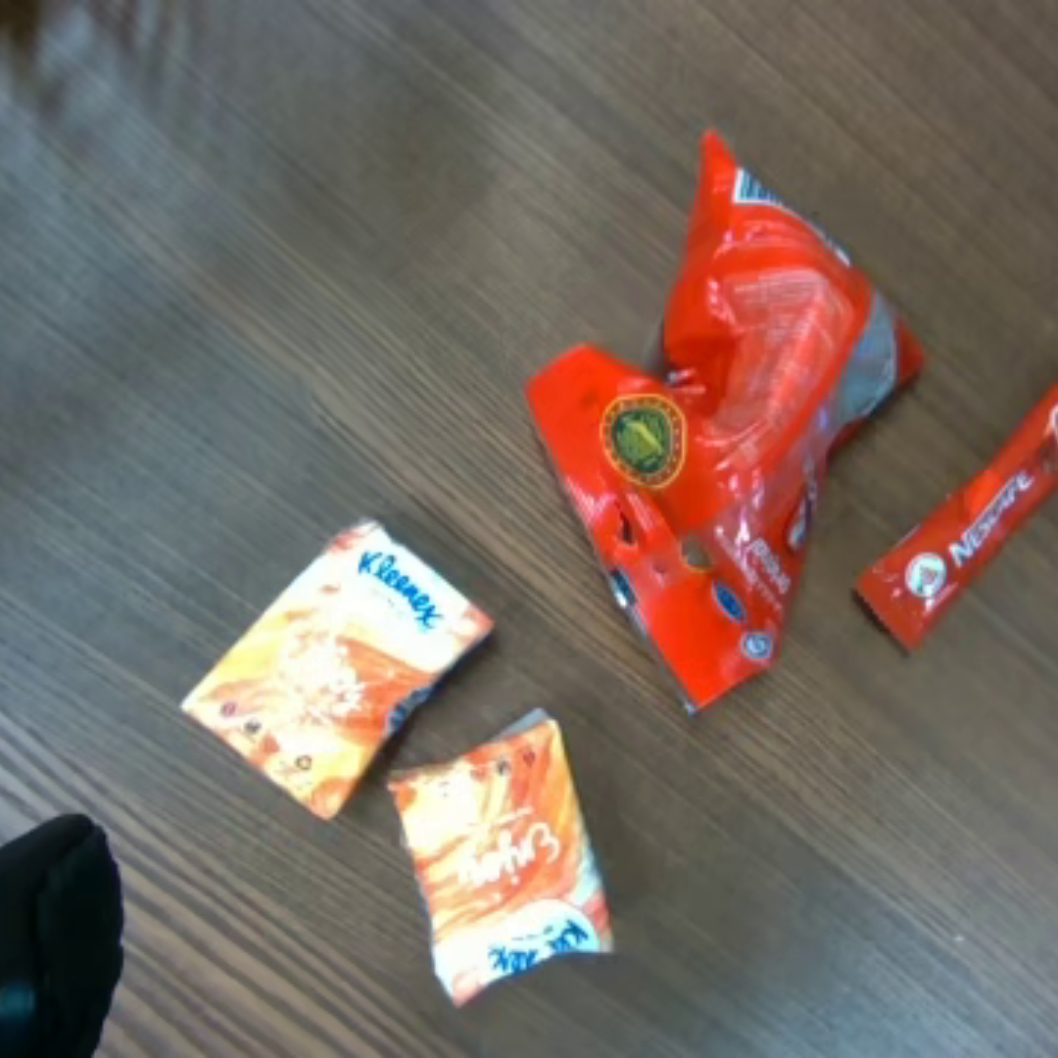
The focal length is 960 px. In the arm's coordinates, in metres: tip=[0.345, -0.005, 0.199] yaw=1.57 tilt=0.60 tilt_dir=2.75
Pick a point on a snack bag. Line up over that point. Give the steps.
Snack bag: pixel (689, 445)
Where the gripper would land: (426, 703)
Gap right in the image ≈ 0.067 m
Gap up in the image ≈ 0.073 m
Image right, in the arm's axes = (cos(yaw), sin(yaw)) = (cos(1.57), sin(1.57)) = (0.001, 1.000)
Image up, in the arm's axes = (-sin(yaw), cos(yaw)) = (-1.000, 0.001)
Move = gap right · image right + gap up · image up = 0.067 · (0.001, 1.000) + 0.073 · (-1.000, 0.001) = (-0.073, 0.067) m
Goal = tip + move = (0.345, -0.005) + (-0.073, 0.067) = (0.272, 0.062) m
Distance to move = √((-0.073)² + 0.067²) = 0.099 m
Lined up before the move (within 0.02 m)? 0.099 ≥ 0.02, so no
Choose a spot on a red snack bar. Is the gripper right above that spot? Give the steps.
Red snack bar: pixel (909, 586)
Where the gripper would land: (426, 703)
Gap right in the image ≈ 0.166 m
Gap up in the image ≈ 0.037 m
Image right, in the arm's axes = (cos(yaw), sin(yaw)) = (cos(1.57), sin(1.57)) = (0.001, 1.000)
Image up, in the arm's axes = (-sin(yaw), cos(yaw)) = (-1.000, 0.001)
Move = gap right · image right + gap up · image up = 0.166 · (0.001, 1.000) + 0.037 · (-1.000, 0.001) = (-0.037, 0.166) m
Goal = tip + move = (0.345, -0.005) + (-0.037, 0.166) = (0.308, 0.161) m
Distance to move = √((-0.037)² + 0.166²) = 0.170 m
Lined up (within 0.02 m)? 0.170 ≥ 0.02, so no
